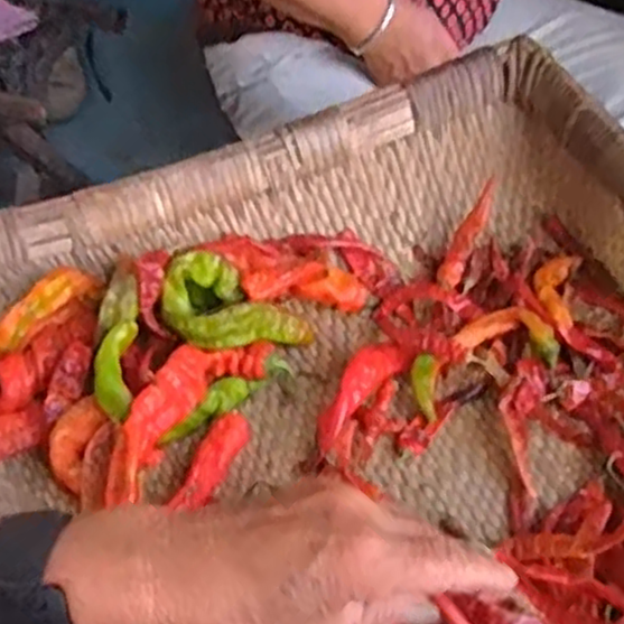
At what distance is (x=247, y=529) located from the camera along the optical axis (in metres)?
0.294

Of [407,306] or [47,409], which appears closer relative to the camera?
[47,409]

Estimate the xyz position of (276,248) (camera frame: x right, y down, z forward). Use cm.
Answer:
(-2.8, -4.9, 66.5)

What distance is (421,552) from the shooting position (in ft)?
0.981

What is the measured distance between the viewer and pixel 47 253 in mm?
619

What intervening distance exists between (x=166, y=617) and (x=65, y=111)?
4.157 ft

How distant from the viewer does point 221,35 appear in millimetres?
935

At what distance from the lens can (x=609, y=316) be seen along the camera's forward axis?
2.209 ft

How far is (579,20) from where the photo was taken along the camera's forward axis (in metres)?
0.959

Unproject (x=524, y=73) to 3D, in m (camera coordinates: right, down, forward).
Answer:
(0.181, -0.198, 0.711)

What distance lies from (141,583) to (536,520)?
1.065ft

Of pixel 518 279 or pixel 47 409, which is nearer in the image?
pixel 47 409

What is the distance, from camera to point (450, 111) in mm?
708

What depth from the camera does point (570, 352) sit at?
0.622 meters

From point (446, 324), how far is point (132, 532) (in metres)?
0.391

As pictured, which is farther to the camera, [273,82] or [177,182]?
[273,82]

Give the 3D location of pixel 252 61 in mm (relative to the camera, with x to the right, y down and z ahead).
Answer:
(-60, -256, 885)

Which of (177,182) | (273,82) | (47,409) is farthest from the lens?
(273,82)

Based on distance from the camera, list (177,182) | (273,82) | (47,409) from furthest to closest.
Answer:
(273,82) → (177,182) → (47,409)

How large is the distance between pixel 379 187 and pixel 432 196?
0.053 meters

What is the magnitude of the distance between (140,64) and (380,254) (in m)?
0.871

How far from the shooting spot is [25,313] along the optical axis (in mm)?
561

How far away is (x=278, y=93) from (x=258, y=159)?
0.831ft
